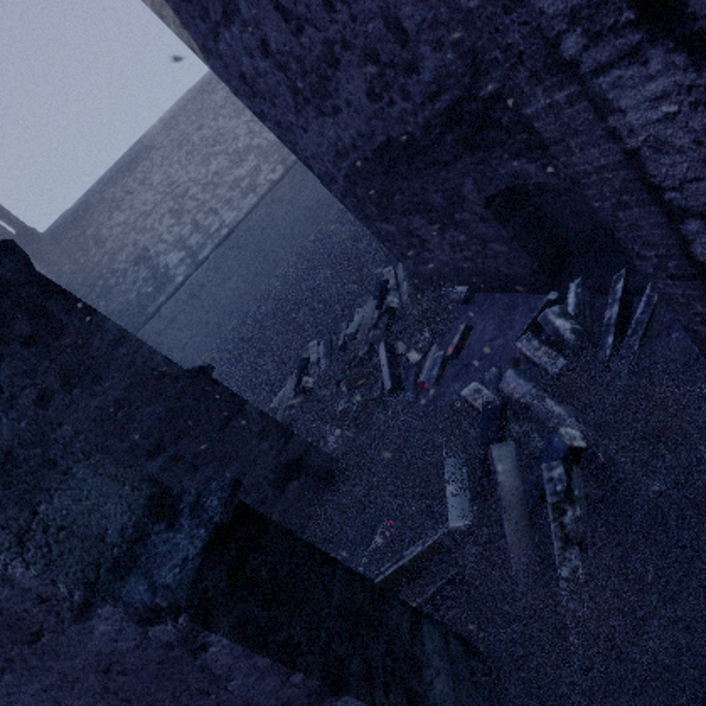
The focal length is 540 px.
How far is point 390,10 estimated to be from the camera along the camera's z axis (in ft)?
13.0

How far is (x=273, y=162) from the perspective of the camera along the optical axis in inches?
1064

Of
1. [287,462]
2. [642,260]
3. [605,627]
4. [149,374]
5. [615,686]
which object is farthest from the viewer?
[287,462]

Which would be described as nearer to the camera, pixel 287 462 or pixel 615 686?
pixel 615 686

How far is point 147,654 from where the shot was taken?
216cm

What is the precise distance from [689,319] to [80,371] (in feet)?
15.9

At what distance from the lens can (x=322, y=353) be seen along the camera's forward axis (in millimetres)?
9593

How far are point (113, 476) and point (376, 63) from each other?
388cm

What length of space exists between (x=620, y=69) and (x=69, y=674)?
3.16 meters

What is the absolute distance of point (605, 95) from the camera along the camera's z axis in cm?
214

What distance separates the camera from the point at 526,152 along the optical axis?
163 inches

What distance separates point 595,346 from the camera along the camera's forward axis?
15.0ft

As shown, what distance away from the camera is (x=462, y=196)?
547 cm

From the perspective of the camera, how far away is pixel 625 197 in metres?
2.55

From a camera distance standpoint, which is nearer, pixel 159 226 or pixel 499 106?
pixel 499 106

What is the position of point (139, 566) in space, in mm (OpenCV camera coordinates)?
(-797, 821, 2183)

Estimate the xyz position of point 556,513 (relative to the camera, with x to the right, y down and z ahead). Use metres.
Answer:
(1.25, 0.98, 3.12)

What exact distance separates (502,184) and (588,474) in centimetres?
270

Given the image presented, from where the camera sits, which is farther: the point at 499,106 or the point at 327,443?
the point at 327,443

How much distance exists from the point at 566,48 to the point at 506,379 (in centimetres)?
284

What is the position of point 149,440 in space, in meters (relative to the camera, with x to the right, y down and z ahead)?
(-1.83, 0.82, 5.29)

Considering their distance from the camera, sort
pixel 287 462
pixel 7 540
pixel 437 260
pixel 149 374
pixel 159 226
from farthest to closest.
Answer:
1. pixel 159 226
2. pixel 437 260
3. pixel 287 462
4. pixel 149 374
5. pixel 7 540

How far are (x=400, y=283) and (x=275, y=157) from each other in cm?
2039
